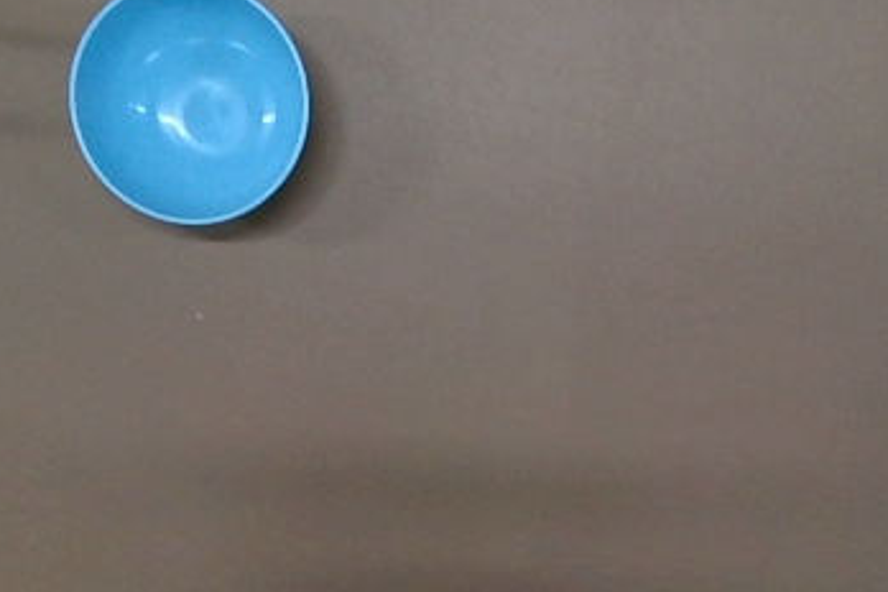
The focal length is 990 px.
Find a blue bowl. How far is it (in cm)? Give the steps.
Location: (192, 103)
Endpoints: (70, 100), (310, 100)
Apparent size = 310 - 70 = 240 px
True size ≈ 13.3 cm
Depth = focal length · true size / apparent size = 990 · 13.3 / 240 = 54.9 cm
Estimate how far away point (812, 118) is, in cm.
59.7
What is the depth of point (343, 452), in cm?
63.7
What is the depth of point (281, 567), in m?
0.651
